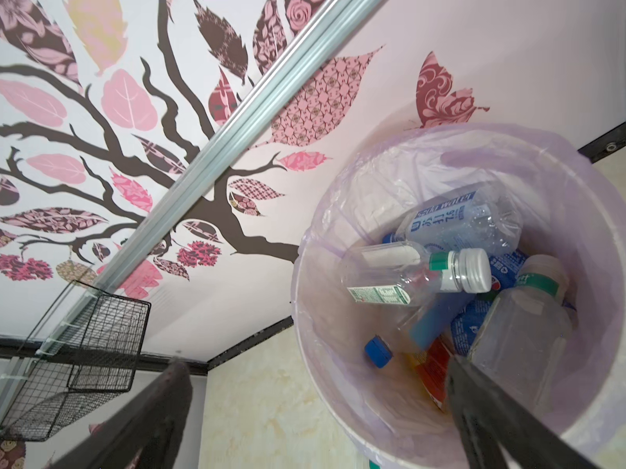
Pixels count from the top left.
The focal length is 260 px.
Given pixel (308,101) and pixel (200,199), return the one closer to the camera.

Pixel (308,101)

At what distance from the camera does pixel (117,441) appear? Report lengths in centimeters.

Around 6.6 centimetres

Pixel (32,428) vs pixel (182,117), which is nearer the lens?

Pixel (182,117)

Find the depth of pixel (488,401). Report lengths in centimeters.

Around 7.4 centimetres

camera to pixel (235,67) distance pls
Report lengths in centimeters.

Around 28.8 centimetres

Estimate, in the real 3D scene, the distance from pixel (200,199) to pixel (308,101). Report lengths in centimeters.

Around 22.9 centimetres

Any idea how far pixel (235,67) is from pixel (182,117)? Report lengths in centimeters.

Around 9.0 centimetres

